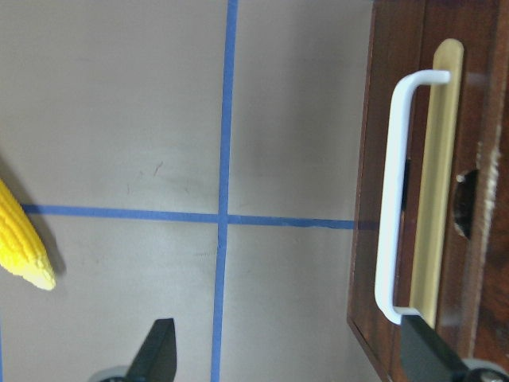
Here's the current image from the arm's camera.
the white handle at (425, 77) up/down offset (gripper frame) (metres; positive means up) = 0.12
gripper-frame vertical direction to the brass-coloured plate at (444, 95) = up
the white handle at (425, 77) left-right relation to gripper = right
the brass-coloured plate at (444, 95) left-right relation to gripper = right
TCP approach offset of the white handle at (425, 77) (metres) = 0.08
